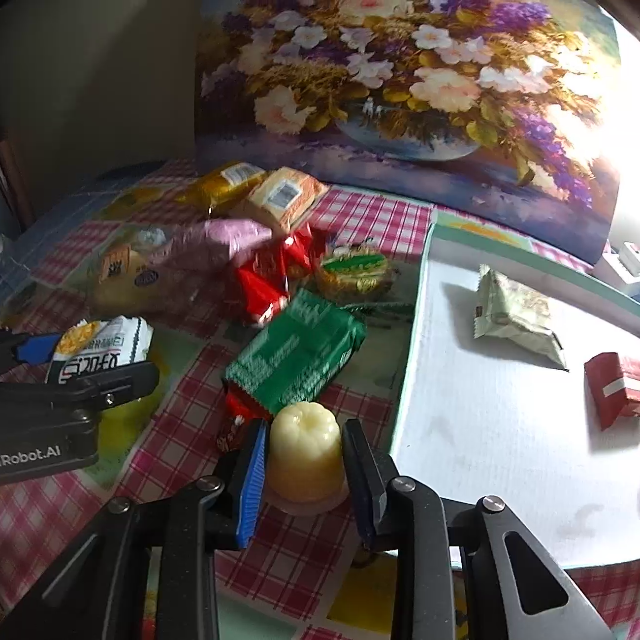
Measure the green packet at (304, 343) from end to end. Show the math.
Actual size ≈ 6.3 cm
Edges: (255, 400), (337, 307)
Size in the image = sqrt((337 - 255)^2 + (400 - 307)^2) = 124 px
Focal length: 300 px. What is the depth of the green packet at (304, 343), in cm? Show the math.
Depth = focal length * actual size / size in the image = 300 * 6.3 / 124 = 15.2 cm
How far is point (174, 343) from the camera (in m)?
0.20
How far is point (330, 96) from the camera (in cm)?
27.1
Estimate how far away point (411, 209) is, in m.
0.29
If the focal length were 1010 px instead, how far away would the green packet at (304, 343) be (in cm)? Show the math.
Depth = focal length * actual size / size in the image = 1010 * 6.3 / 124 = 51.3 cm
